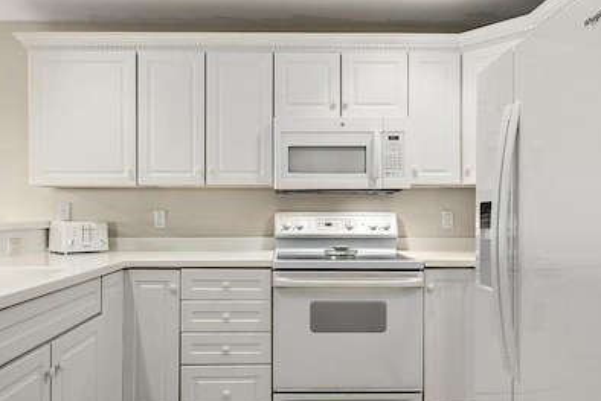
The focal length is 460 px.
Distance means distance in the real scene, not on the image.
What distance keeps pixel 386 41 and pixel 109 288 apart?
2.13 m

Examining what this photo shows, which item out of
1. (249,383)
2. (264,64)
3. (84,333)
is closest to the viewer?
(84,333)

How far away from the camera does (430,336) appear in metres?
2.46

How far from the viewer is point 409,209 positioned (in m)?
3.18

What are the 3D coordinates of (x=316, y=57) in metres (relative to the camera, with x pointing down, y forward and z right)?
(-0.88, 2.89, 0.10)

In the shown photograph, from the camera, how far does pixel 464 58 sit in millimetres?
2916

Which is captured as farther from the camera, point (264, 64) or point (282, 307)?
point (264, 64)

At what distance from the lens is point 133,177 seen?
2.84 m

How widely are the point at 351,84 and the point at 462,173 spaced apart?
2.91 feet

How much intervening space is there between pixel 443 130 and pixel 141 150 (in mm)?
1872

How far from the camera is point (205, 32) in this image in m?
2.99

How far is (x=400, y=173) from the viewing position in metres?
2.79

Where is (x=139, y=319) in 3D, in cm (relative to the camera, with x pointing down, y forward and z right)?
(63, 239, -85)

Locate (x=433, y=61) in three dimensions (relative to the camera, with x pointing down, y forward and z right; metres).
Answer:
(-0.86, 2.93, 0.83)

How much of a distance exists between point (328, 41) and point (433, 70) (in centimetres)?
68

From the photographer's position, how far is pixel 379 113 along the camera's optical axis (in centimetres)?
290

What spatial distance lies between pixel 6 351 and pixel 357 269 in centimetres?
161

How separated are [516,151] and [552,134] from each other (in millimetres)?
211

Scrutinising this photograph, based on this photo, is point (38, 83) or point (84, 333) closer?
point (84, 333)

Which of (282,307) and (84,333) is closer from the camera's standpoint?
(84,333)

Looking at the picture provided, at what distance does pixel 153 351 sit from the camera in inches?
94.0

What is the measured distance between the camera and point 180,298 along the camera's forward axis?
242 centimetres

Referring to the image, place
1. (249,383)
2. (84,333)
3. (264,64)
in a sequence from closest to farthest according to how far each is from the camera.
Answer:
(84,333), (249,383), (264,64)
